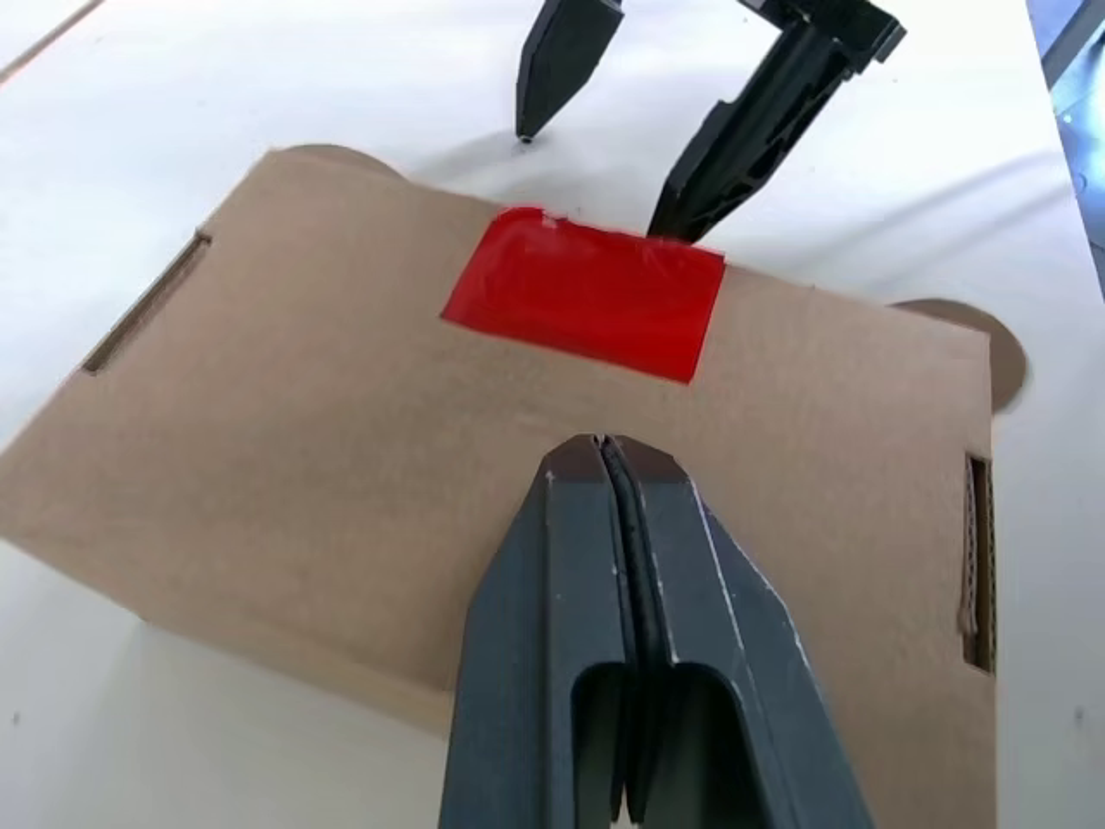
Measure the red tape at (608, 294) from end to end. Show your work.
Actual size ≈ 4.7 cm
Edges: (469, 260), (709, 319)
Size in the image = √((709 - 469)² + (319 - 260)²) = 247 px
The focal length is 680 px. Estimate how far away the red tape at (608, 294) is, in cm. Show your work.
Distance from the camera = focal length × actual size / size in the image = 680 × 4.7 / 247 = 12.9 cm
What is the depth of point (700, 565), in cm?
6.6
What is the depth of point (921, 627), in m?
0.095
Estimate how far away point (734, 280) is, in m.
0.130
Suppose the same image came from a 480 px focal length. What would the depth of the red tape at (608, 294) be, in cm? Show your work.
Distance from the camera = focal length × actual size / size in the image = 480 × 4.7 / 247 = 9.1 cm
